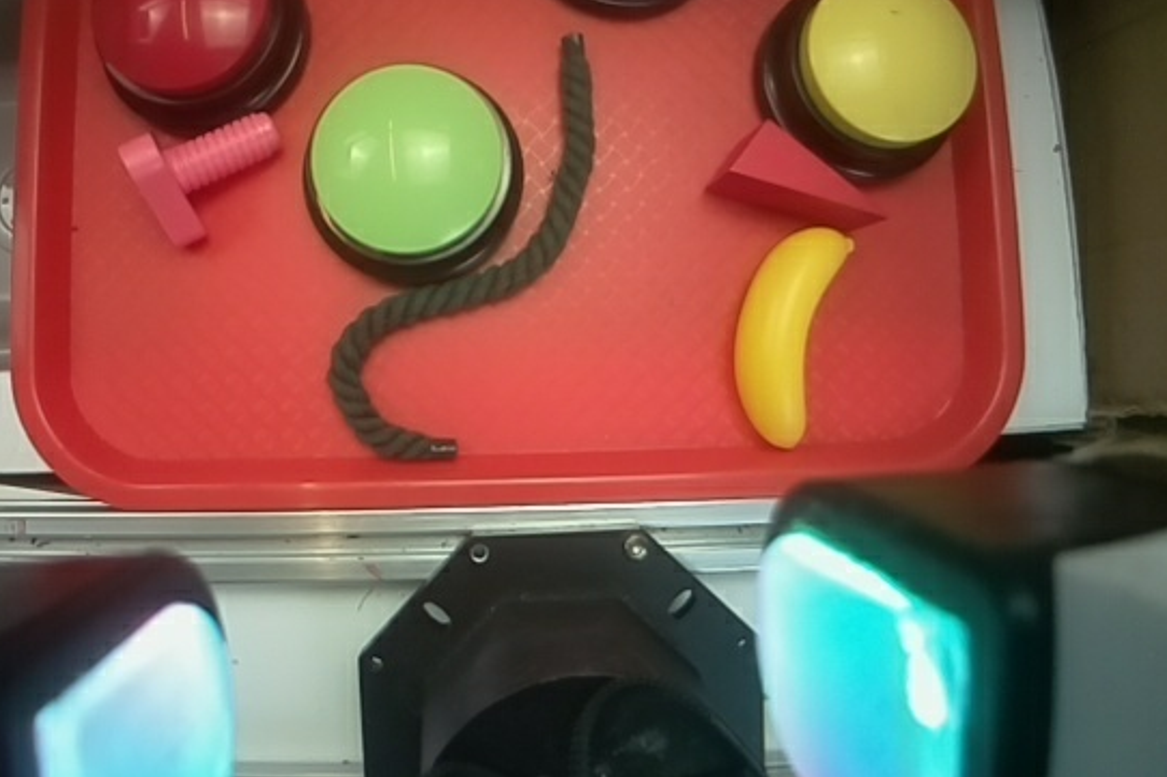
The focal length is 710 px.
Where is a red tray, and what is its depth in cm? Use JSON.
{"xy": [515, 440], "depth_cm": 28.6}
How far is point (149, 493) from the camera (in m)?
0.27
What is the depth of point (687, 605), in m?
0.26
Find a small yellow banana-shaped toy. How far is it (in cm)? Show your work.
Location: (791, 336)
Edges: (757, 432), (809, 230)
Apparent size = √((809 − 757)² + (432 − 230)²) = 209 px
True size ≈ 8.2 cm
Depth = focal length × true size / apparent size = 710 × 8.2 / 209 = 27.9 cm
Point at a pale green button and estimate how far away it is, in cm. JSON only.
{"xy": [412, 160], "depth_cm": 25.3}
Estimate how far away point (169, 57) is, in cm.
26.0
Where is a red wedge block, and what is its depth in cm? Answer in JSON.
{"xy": [786, 179], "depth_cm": 26.3}
